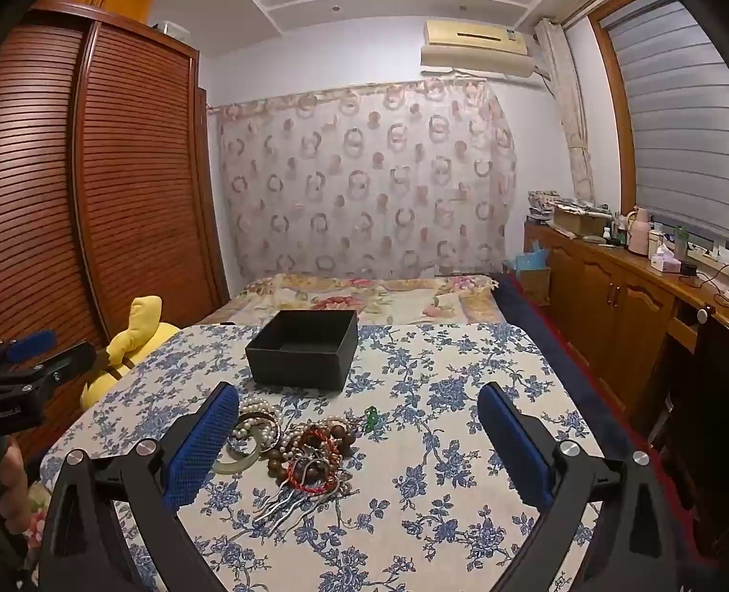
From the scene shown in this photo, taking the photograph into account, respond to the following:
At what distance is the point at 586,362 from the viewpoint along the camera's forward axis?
4.205 ft

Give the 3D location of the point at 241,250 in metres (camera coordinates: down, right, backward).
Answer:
(-0.394, -1.048, -2.335)

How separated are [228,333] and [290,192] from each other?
185.5cm

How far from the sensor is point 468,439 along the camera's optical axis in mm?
264

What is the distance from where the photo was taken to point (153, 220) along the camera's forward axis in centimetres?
94.3

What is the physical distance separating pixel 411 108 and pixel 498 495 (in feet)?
7.511

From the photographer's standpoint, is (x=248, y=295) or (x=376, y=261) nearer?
(x=248, y=295)

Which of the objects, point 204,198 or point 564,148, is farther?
point 564,148

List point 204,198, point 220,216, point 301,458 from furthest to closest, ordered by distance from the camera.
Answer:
point 220,216 → point 204,198 → point 301,458

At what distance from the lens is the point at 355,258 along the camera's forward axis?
2.286 meters

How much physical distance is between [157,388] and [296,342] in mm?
248

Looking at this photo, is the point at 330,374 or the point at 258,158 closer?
the point at 330,374

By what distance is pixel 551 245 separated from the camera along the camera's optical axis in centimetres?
166.8

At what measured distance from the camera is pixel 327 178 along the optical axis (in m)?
2.085

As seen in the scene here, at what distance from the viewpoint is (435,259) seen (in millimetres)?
2233

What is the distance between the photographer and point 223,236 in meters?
2.241

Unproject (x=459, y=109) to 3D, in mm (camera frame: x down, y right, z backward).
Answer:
(-1399, 718, -1801)

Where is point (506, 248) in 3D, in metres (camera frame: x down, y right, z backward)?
(-0.387, 1.131, -2.133)

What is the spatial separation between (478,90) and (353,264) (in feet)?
5.708

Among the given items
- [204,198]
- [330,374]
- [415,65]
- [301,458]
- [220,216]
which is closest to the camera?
[301,458]

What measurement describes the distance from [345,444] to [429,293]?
46.75 inches

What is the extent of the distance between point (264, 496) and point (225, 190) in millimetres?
2458

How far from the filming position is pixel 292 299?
142.8 cm
